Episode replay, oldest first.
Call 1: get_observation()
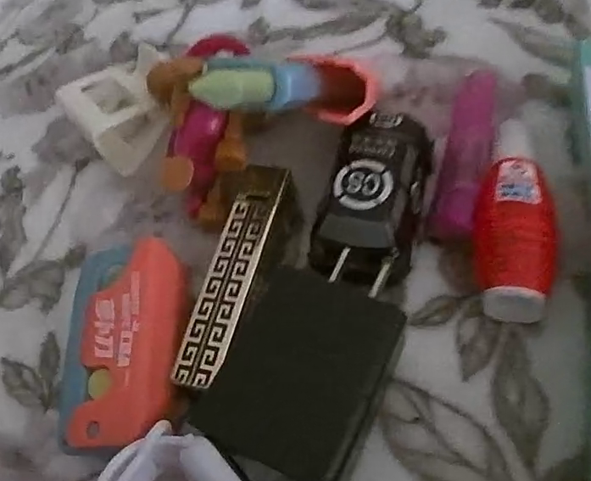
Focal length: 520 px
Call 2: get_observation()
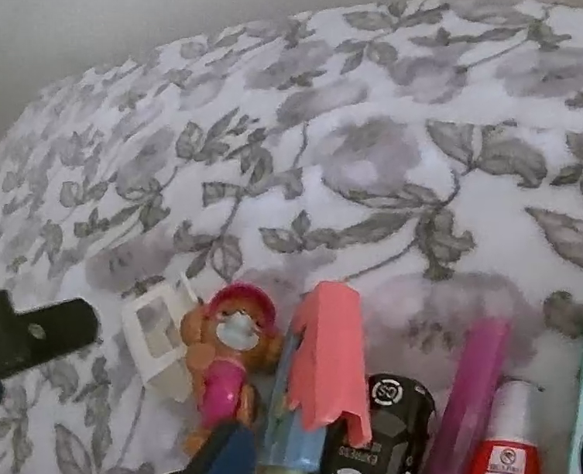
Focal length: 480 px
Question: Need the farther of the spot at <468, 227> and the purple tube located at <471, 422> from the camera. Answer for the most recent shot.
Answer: spot at <468, 227>

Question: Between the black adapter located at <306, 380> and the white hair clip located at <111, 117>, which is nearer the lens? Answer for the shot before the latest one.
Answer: black adapter

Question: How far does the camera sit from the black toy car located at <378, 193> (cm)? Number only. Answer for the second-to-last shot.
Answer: 15.8

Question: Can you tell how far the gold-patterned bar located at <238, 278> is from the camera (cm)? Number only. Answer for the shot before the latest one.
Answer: 15.7

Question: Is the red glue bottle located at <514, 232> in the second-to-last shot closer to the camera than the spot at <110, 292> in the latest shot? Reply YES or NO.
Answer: YES.

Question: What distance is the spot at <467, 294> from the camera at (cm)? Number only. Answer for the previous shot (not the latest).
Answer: 16.3

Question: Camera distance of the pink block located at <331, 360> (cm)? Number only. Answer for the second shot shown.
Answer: 15.9

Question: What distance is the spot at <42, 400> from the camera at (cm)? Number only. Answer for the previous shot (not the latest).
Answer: 16.8

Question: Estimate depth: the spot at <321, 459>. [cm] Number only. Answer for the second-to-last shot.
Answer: 11.5

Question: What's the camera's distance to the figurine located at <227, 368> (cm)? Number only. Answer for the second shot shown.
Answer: 18.7

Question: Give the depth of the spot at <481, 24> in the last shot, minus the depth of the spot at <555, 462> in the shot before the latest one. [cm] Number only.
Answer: 18.3

